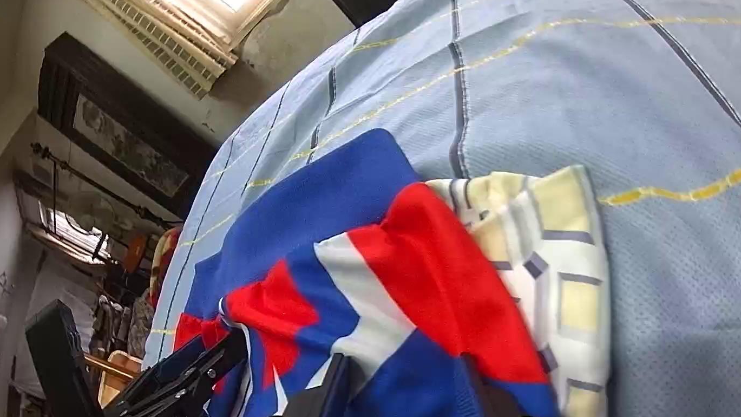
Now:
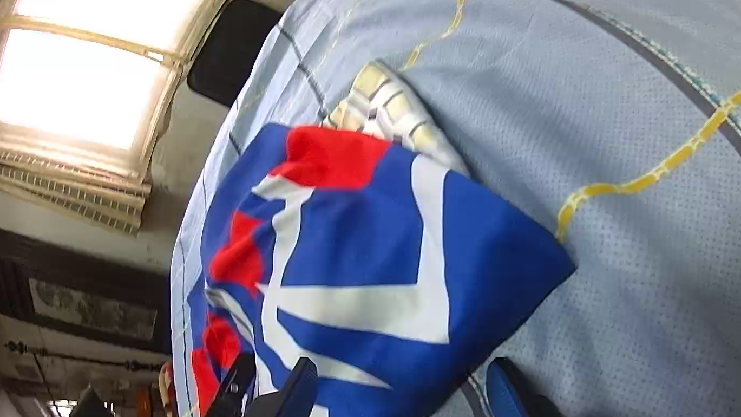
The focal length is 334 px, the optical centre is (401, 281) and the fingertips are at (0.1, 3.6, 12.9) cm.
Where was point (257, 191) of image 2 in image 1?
[322, 256]
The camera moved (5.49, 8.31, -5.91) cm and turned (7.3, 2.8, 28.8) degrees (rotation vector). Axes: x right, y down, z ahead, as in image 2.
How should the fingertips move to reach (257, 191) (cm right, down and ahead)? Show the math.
In image 1: (322, 256)
Lens distortion: large, but it has little effect on this depth
Without the rotation = (322, 256) rotated by (-7.3, -2.8, -28.8) degrees = (313, 343)
Parallax in y = 343 - 191 = 152 px
Pixels from centre = 343 - 281 = 62 px
Depth = (focal length * move down - pixels from centre * move ahead) / parallax = (334 * 8.31 - 62 * (-5.91)) / 152 = (2775.54 - (-366.42)) / 152 = 3141.96 / 152 = 20.7 cm
Right of the camera ~ -9.9 cm
Down from the camera ~ -6.2 cm
From the fingertips = (right, down, depth) - fingertips = (-9.9, -6.2, 20.7) - (0.1, 3.6, 12.9) = (-10.0, -9.8, 7.8) cm
Between the fingers? no
